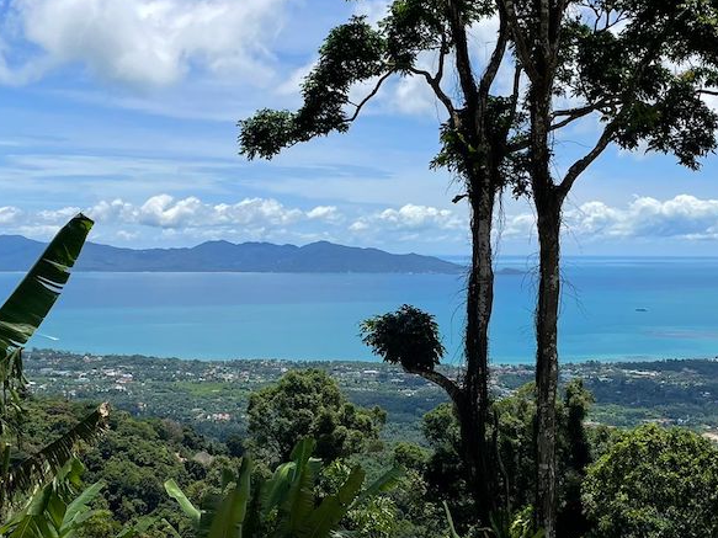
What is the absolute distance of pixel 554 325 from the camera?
11.2 meters

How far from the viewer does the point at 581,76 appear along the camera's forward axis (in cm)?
1385

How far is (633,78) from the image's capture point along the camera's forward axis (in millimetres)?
12044

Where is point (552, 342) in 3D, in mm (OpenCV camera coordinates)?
(2646, 1012, 11115)

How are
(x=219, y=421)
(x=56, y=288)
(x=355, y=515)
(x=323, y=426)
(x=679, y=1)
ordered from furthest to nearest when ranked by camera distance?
(x=219, y=421) → (x=323, y=426) → (x=679, y=1) → (x=355, y=515) → (x=56, y=288)

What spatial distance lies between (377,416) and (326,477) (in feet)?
66.4

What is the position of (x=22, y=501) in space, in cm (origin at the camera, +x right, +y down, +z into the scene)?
(-346, 241, 856)

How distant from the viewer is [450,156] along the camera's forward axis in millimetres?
13920

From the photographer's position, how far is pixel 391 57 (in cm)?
1463

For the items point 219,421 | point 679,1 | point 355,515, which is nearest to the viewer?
point 355,515

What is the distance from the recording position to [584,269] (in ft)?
57.5

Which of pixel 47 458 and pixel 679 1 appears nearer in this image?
pixel 47 458

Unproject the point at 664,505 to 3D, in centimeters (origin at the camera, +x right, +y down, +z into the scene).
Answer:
(732, 566, 1924)

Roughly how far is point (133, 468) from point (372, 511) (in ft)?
85.1

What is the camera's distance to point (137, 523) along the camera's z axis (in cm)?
829

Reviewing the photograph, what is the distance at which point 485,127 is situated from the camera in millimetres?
13332

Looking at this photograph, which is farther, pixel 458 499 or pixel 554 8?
pixel 458 499

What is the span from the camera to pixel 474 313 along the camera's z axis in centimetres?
1303

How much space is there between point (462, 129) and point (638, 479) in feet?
34.8

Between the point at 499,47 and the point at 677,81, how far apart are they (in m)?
2.81

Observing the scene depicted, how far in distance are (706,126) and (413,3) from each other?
205 inches

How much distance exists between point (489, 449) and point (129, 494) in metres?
20.9

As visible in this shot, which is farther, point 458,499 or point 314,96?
point 458,499
